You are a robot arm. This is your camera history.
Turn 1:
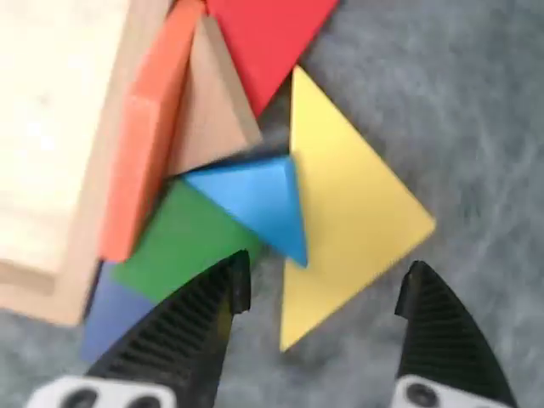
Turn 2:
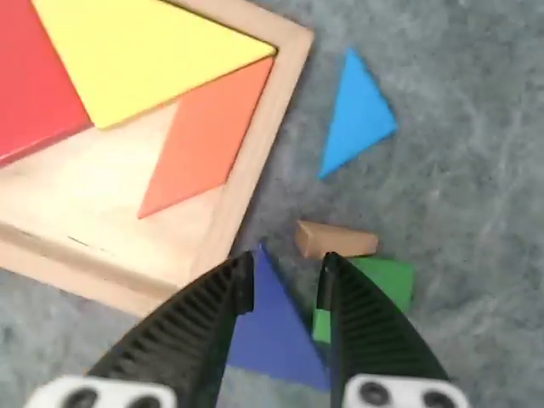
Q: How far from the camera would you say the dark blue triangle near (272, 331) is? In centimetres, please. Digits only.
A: 15
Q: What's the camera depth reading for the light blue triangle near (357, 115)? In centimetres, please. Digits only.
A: 14
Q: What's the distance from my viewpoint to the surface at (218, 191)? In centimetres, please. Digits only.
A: 15
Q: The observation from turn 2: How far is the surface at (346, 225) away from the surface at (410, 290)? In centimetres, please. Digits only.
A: 3
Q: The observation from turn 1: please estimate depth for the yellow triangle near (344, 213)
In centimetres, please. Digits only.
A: 12
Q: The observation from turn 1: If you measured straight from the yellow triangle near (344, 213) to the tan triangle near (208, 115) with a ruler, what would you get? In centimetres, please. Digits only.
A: 5
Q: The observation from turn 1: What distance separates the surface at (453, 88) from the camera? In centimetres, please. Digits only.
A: 12
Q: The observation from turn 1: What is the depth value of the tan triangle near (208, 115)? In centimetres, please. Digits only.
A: 11
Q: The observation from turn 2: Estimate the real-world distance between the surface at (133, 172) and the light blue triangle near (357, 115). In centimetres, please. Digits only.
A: 9
